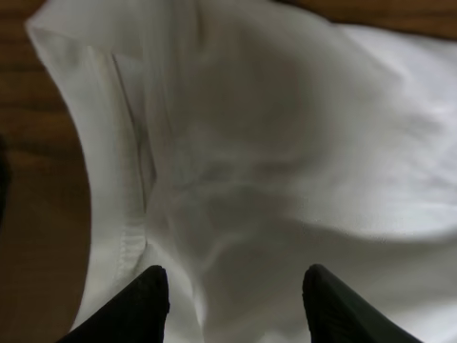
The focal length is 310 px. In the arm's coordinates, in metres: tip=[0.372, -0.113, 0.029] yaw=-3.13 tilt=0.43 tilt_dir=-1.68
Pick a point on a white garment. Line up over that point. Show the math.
White garment: pixel (303, 141)
Going straight down, the gripper lands at: (230, 249)
Offset right in the image ≈ 0.030 m
Offset up in the image ≈ 0.046 m
Image right, in the arm's axes = (cos(yaw), sin(yaw)) = (cos(-3.13), sin(-3.13)) = (-1.000, -0.012)
Image up, in the arm's axes = (-sin(yaw), cos(yaw)) = (0.012, -1.000)
Move = offset right × image right + offset up × image up = 0.030 × (-1.000, -0.012) + 0.046 × (0.012, -1.000) = (-0.029, -0.046) m
Target = tip + move = (0.372, -0.113) + (-0.029, -0.046) = (0.343, -0.159) m
Length of the move = √((-0.029)² + (-0.046)²) = 0.054 m
Lined up already (within 0.02 m)? 0.054 ≥ 0.02, so no
